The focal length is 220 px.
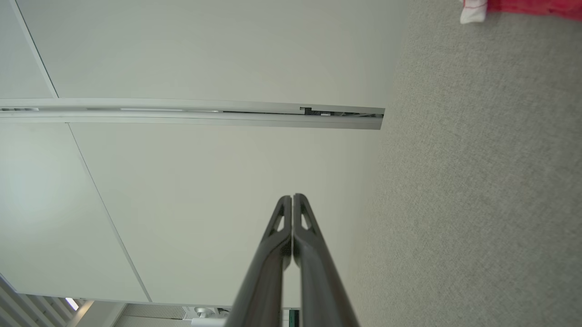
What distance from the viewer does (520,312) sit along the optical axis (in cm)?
12.7

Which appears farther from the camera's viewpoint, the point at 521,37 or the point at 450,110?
the point at 450,110

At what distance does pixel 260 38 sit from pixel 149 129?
1.412 ft

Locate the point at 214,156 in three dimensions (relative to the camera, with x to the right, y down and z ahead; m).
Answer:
(-0.246, -0.079, 0.730)

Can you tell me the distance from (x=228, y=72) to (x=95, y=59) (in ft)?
1.231

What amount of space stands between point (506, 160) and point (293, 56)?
578 millimetres

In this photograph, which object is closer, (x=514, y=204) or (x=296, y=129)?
(x=514, y=204)

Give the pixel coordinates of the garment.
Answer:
(528, 6)

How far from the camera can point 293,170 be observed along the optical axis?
2.466 ft

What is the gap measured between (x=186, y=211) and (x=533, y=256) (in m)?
0.878

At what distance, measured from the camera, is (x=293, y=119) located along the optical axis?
2.220 ft

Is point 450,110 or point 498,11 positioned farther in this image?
point 450,110

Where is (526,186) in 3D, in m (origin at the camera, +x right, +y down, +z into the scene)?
(0.143, 0.003, 0.130)

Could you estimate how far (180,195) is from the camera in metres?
0.793

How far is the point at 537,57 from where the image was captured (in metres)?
0.125

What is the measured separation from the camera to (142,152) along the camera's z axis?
2.370 ft

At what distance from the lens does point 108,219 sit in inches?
32.93

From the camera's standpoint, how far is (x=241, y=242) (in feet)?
2.907
